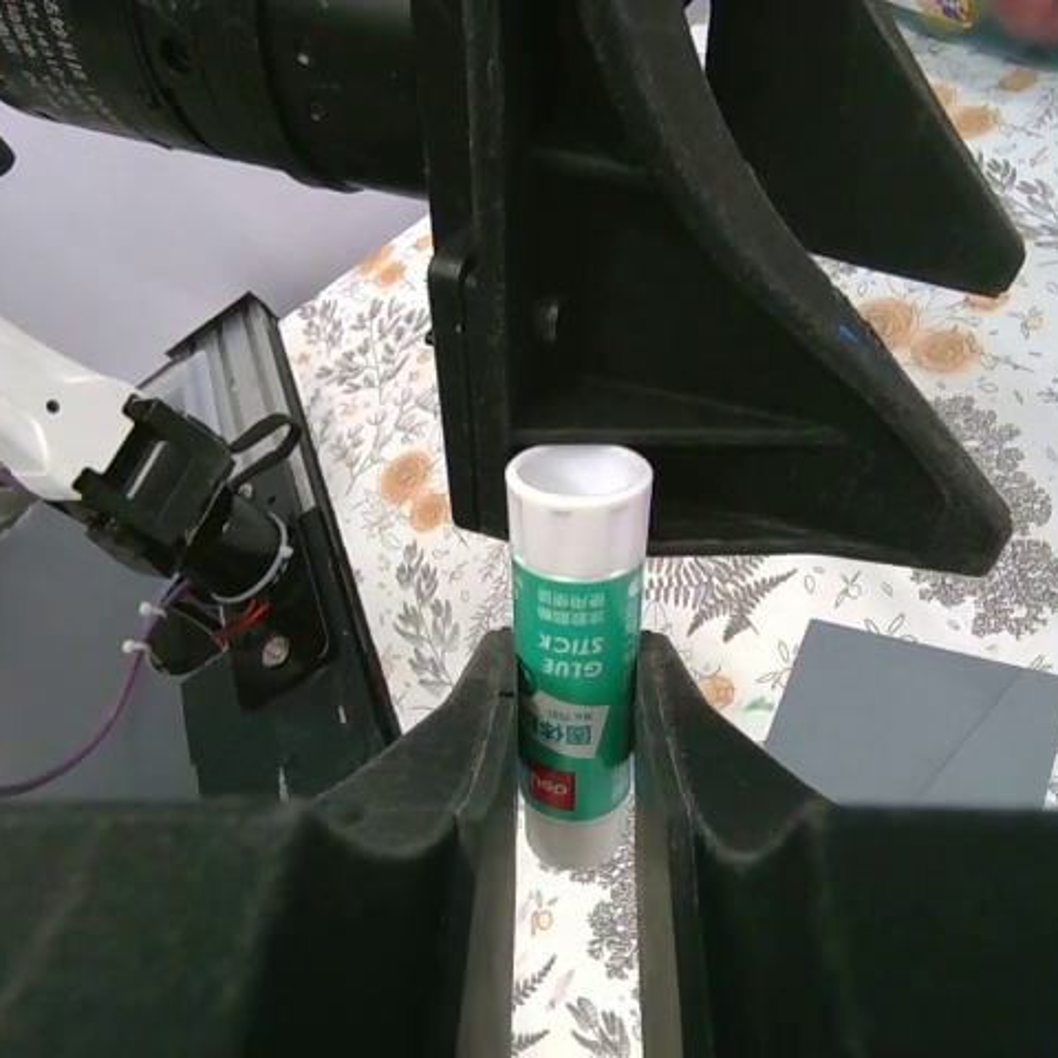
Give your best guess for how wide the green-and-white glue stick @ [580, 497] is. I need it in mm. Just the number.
18
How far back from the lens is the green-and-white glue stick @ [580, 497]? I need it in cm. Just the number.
11.2
